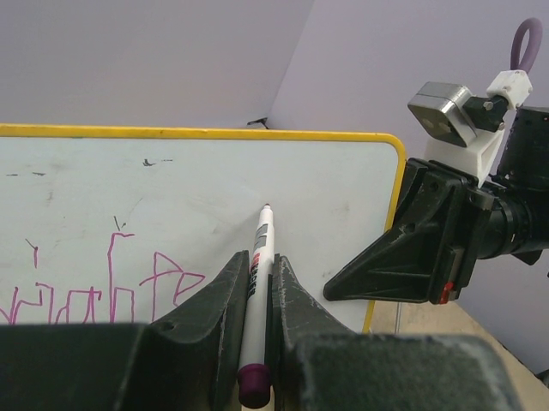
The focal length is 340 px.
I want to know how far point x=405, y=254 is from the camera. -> 24.2 centimetres
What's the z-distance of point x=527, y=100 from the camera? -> 47.2 centimetres
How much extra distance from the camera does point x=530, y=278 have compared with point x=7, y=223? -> 37.5 centimetres
